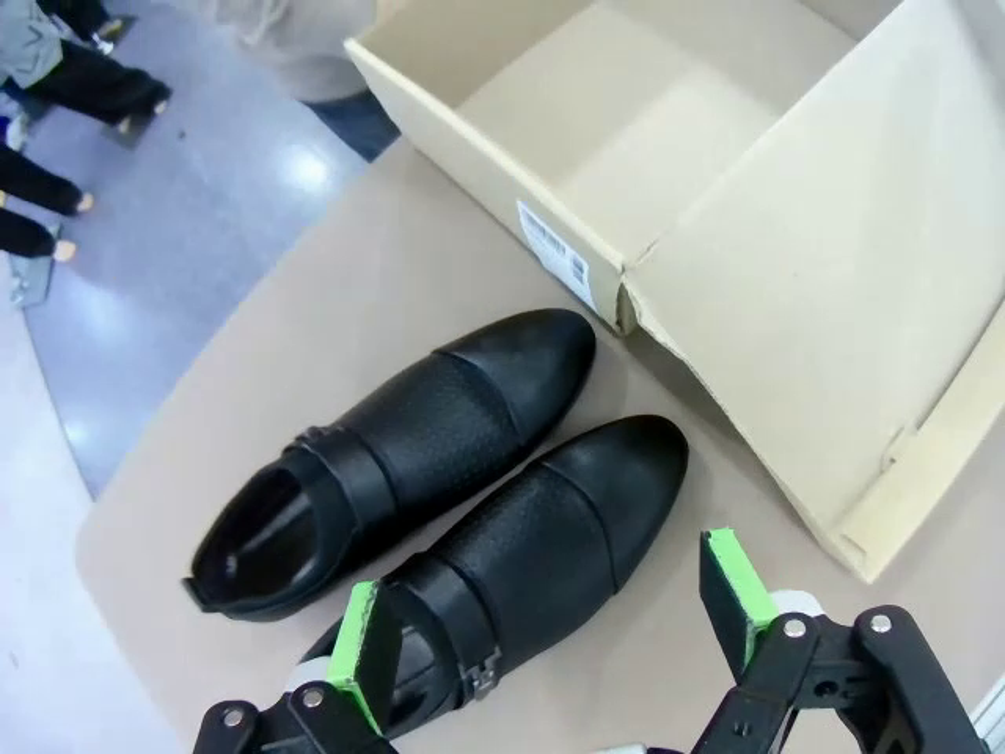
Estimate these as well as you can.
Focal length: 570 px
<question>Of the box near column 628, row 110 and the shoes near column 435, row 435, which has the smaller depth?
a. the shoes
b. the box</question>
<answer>a</answer>
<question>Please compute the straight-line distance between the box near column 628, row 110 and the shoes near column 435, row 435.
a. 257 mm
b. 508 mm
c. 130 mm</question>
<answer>a</answer>
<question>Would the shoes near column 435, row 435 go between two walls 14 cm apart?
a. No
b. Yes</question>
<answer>b</answer>
